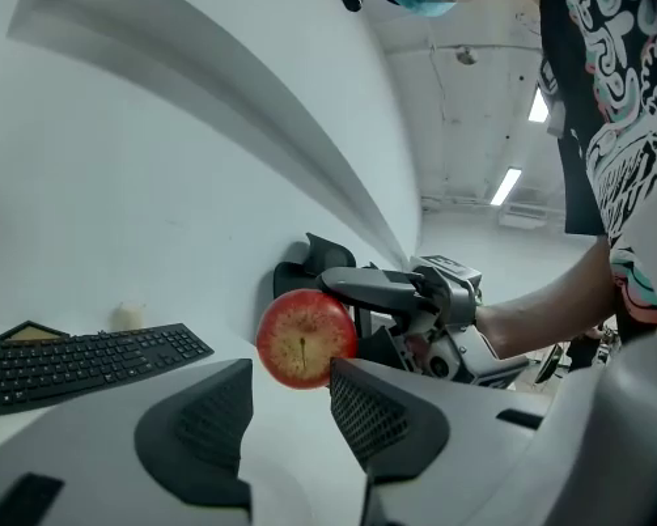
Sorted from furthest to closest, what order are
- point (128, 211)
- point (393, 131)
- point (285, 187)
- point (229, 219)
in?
point (393, 131)
point (285, 187)
point (229, 219)
point (128, 211)

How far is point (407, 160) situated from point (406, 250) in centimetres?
121.5

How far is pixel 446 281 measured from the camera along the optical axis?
0.175 metres

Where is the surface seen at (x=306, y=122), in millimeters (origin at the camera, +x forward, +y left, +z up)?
(593, 60, 482)

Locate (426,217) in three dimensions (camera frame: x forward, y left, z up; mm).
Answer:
(4656, -2395, 1089)

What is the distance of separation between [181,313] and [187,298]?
0.141 ft

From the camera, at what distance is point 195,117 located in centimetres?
37.6

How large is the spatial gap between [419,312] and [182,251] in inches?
20.35

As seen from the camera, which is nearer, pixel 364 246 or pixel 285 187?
pixel 285 187

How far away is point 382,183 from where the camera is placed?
1.351 meters

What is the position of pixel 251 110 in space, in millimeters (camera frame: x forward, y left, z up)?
(525, 235, 508)

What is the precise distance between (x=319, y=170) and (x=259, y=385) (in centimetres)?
90.7

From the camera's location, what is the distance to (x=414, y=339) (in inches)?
7.50

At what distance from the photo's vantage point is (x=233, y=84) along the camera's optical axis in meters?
0.421

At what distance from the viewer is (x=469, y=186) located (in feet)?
11.459

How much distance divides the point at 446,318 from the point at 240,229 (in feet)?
1.901

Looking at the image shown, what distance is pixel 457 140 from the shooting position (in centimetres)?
247.9

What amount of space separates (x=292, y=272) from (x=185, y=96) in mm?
661

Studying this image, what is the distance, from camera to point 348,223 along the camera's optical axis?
1.285m

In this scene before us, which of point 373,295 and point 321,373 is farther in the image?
point 373,295

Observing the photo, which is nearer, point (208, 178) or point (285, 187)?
point (208, 178)

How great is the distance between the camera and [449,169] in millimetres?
3182

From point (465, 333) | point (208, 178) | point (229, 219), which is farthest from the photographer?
point (229, 219)
